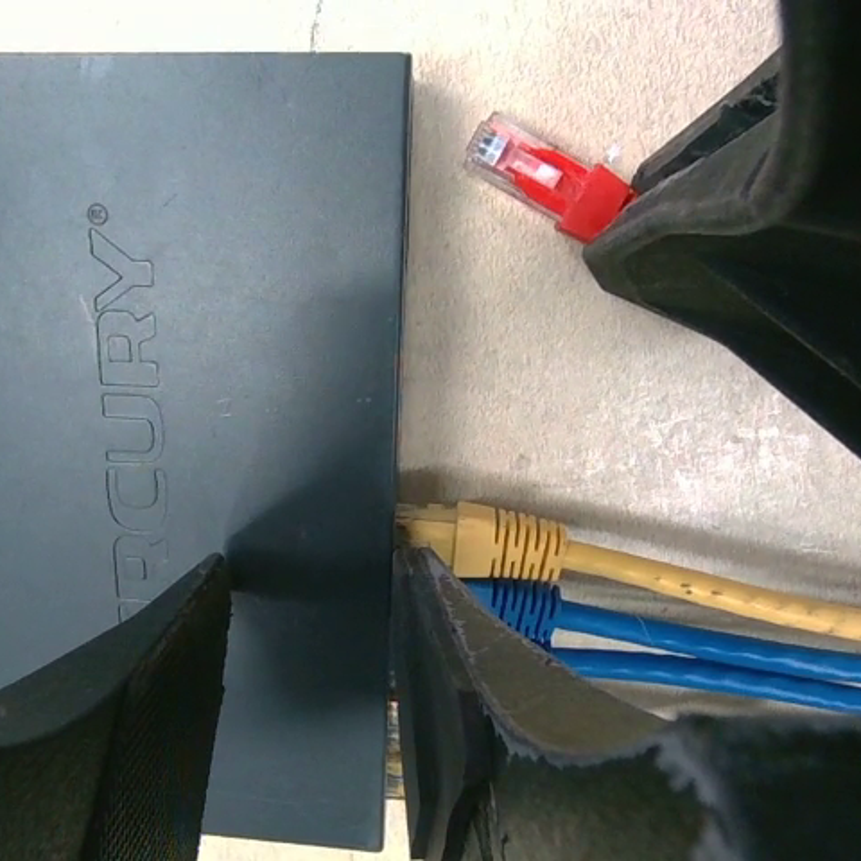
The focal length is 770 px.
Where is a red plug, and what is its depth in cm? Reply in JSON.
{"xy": [569, 189], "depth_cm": 14.0}
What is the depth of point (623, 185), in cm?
13.8
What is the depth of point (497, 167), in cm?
14.2
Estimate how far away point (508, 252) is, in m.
0.152
